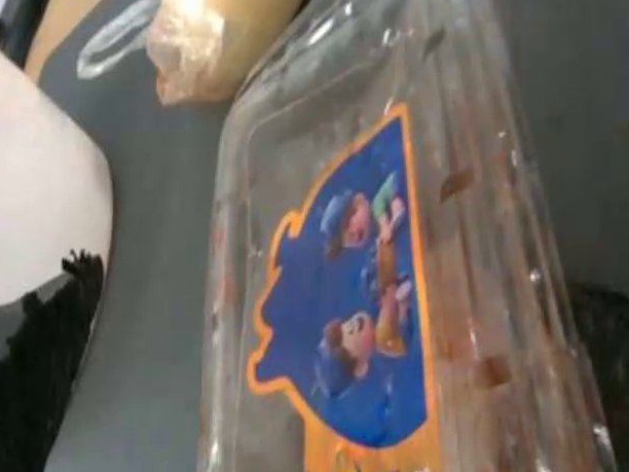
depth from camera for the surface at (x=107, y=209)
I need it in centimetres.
I'd estimate 30.0 centimetres.

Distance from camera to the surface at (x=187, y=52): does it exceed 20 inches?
No.

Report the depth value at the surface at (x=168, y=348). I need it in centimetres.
Its depth is about 22.6 centimetres.

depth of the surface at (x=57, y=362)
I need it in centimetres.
Maybe 9.1 centimetres.

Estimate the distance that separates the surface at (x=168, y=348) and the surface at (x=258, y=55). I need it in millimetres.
It's about 107 millimetres.

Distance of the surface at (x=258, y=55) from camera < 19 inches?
Yes.

